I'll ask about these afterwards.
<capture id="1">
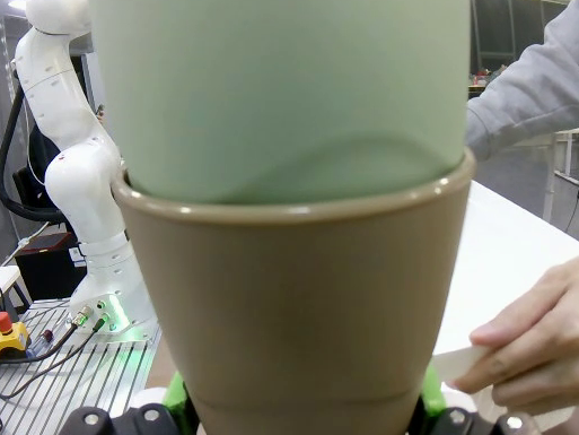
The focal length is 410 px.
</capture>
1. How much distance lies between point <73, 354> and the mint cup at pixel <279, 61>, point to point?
About 32.9 inches
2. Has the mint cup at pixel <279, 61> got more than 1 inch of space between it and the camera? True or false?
True
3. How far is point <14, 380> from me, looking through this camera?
About 25.6 inches
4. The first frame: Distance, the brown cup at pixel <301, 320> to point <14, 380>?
About 34.4 inches
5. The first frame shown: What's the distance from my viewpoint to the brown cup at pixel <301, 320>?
About 2.6 inches
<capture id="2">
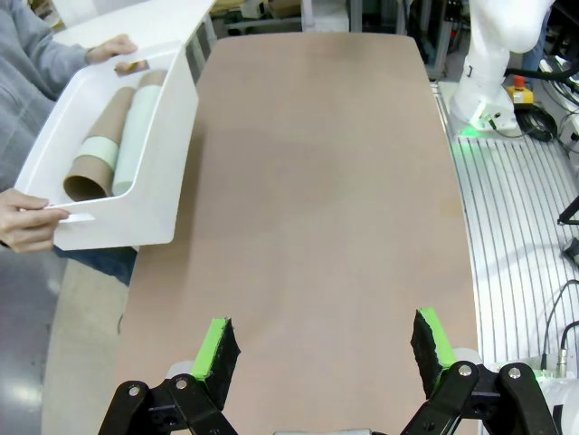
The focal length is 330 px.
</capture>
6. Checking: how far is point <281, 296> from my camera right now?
About 20.1 inches
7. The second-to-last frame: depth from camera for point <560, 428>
About 12.1 inches
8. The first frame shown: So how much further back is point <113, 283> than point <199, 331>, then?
About 27.7 inches
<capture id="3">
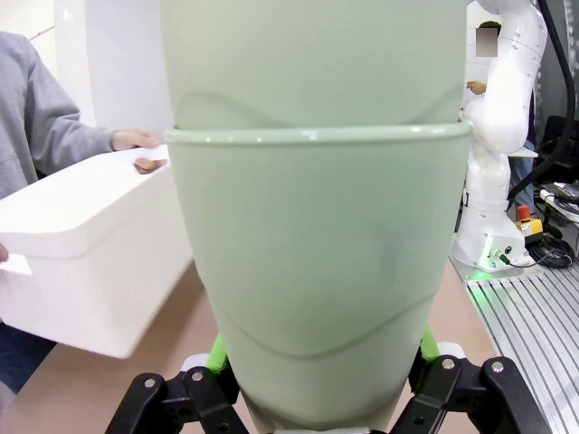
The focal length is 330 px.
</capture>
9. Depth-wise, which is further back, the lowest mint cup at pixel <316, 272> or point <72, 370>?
Point <72, 370>
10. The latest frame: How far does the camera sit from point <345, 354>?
About 3.1 inches
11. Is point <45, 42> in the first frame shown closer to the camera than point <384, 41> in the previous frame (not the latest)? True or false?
True
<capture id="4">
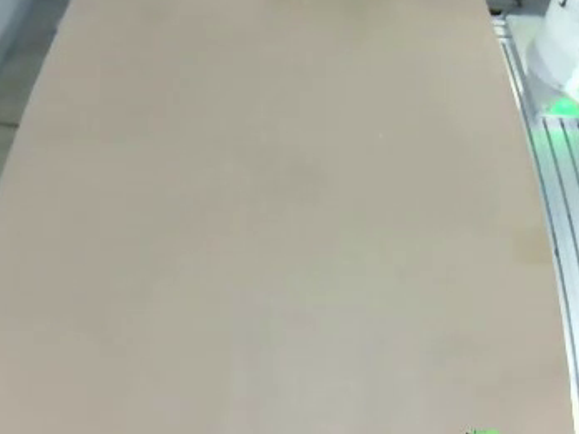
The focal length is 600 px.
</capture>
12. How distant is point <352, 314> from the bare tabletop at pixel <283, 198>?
About 5.7 inches
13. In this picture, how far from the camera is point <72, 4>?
About 32.8 inches
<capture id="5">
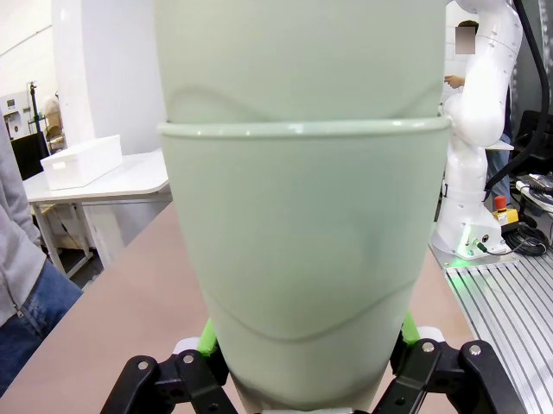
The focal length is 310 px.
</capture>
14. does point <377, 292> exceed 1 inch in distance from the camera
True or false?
True
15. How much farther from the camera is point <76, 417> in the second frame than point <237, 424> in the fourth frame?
28.6 inches
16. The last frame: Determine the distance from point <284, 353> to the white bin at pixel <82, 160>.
About 52.0 inches
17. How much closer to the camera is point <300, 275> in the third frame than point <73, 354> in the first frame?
25.1 inches
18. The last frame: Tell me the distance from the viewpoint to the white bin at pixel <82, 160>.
About 43.4 inches
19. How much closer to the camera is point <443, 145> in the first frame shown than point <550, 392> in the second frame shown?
12.6 inches
